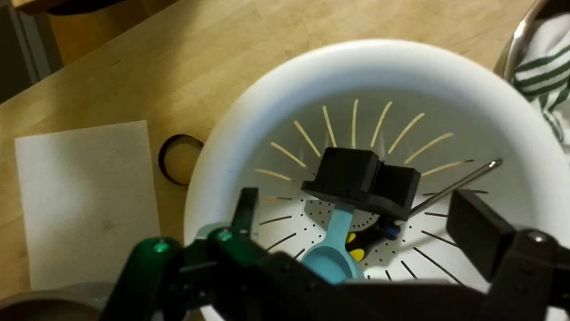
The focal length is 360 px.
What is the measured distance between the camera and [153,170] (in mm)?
425

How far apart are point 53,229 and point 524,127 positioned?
0.501 metres

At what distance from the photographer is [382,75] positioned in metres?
0.239

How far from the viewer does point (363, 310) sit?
7.5 cm

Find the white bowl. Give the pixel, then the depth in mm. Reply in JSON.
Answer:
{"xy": [384, 51], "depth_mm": 234}

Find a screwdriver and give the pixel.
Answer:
[457, 187]

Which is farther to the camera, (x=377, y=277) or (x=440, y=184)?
(x=377, y=277)

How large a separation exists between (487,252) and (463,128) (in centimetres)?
14.2

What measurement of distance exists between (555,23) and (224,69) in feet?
1.035

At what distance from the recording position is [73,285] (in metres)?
0.337

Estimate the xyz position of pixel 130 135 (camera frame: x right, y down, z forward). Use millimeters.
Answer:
(-186, -30, 430)

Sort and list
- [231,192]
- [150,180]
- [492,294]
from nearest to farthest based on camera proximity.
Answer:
[492,294]
[231,192]
[150,180]

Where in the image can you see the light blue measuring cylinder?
(331,260)

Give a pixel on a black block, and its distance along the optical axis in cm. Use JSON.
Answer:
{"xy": [345, 172], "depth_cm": 22.8}

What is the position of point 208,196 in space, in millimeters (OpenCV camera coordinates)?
(-56, 26, 259)

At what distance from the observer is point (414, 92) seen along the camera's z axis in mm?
241

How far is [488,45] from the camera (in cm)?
37.9

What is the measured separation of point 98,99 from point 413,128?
0.367 meters

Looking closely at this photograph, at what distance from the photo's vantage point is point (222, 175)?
10.26 inches

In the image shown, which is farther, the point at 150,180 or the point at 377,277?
the point at 150,180

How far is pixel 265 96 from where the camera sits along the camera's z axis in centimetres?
25.0
